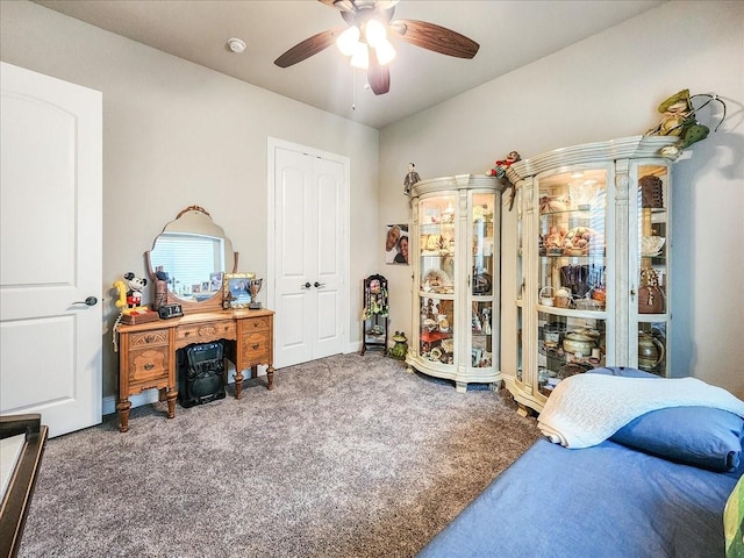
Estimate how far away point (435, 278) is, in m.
3.432
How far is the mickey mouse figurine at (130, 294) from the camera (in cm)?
260.2
